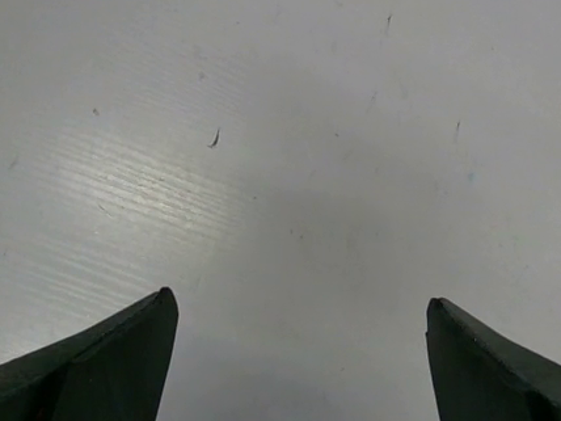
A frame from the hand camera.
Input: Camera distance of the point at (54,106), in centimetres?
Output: 30.4
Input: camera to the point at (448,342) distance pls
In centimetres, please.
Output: 12.0
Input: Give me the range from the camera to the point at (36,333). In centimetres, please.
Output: 28.8
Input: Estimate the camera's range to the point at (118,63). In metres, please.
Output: 0.314
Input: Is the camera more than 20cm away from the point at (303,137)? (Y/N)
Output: Y.
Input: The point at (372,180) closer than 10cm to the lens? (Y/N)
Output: N.
